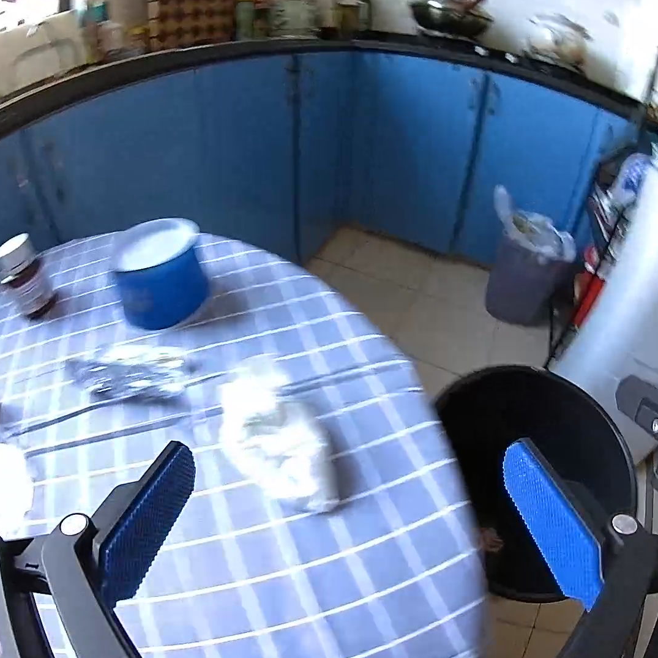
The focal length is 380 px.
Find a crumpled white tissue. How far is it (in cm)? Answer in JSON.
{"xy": [282, 439], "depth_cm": 18.0}
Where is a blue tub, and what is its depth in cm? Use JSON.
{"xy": [160, 274], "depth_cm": 23.0}
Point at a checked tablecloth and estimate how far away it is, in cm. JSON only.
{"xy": [257, 592], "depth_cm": 14.5}
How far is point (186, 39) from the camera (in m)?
0.802
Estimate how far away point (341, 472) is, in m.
0.193
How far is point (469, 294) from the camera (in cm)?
130.0
